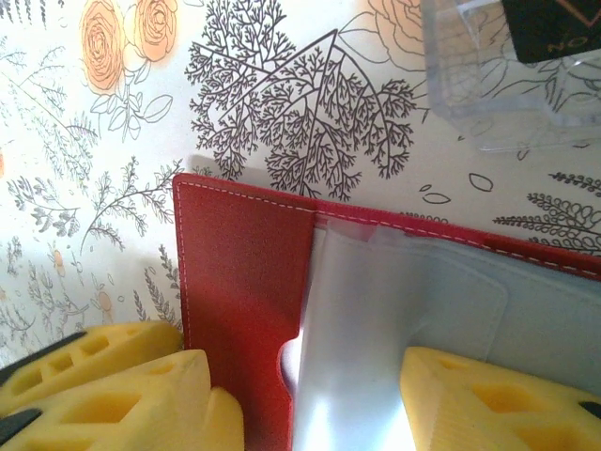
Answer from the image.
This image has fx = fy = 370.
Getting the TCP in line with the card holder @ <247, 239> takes 1.8 cm to the left and 1.9 cm up.
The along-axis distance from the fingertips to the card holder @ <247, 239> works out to 3.3 cm.
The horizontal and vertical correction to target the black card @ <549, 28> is 3.8 cm to the right and 7.6 cm up.
